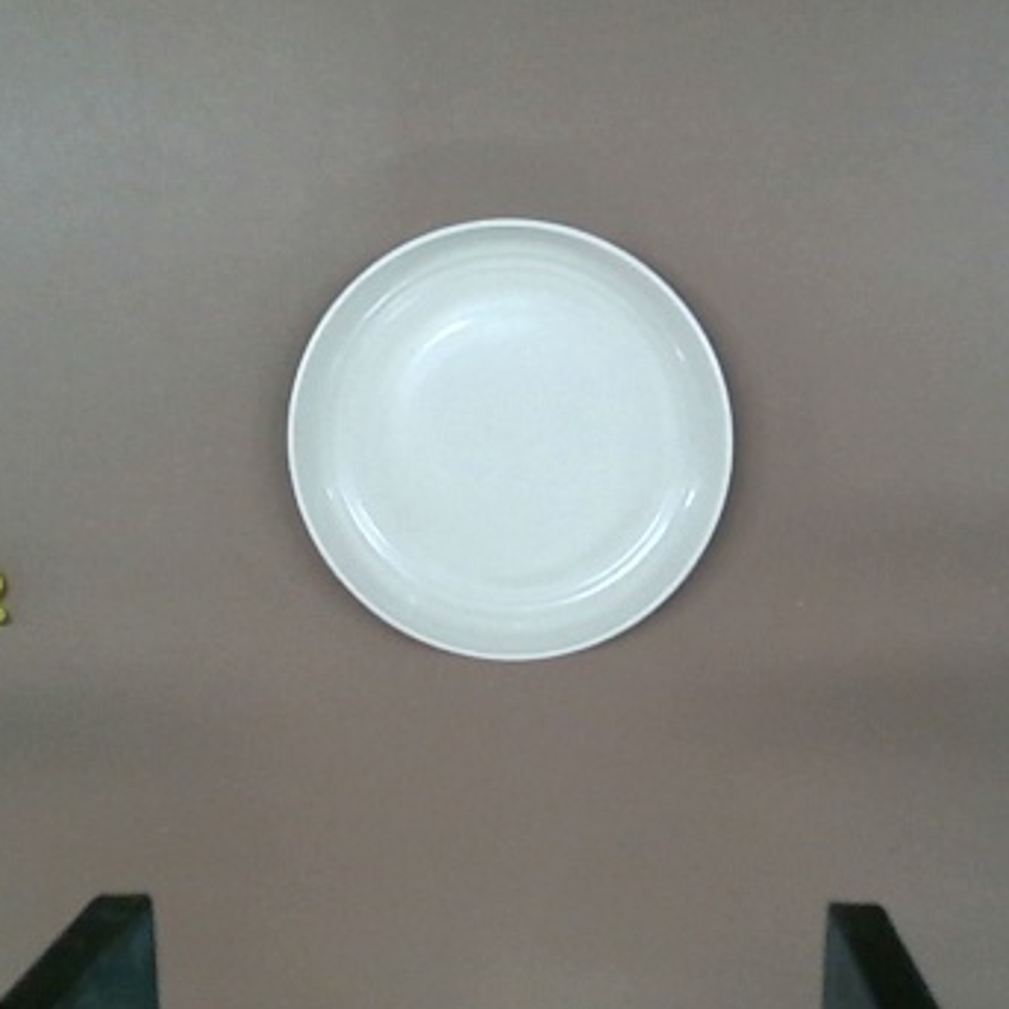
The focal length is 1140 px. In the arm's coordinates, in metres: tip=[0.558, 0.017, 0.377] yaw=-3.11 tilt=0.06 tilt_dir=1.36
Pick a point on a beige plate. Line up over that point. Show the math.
Beige plate: at (510, 436)
Spot straight below the gripper: (555, 500)
Gap right in the picture ~ -0.021 m
Gap up in the picture ~ 0.030 m
Picture right, in the arm's axes = (cos(yaw), sin(yaw)) = (cos(-3.11), sin(-3.11)) = (-1.000, -0.032)
Picture up, in the arm's axes = (-sin(yaw), cos(yaw)) = (0.032, -1.000)
Move = gap right * picture right + gap up * picture up = -0.021 * (-1.000, -0.032) + 0.030 * (0.032, -1.000) = (0.022, -0.029) m
Goal = tip + move = (0.558, 0.017) + (0.022, -0.029) = (0.580, -0.012) m
Distance to move = sqrt(0.022**2 + (-0.029)**2) = 0.036 m
Lined up before moving (within 0.02 m)? 0.036 >= 0.02, so no
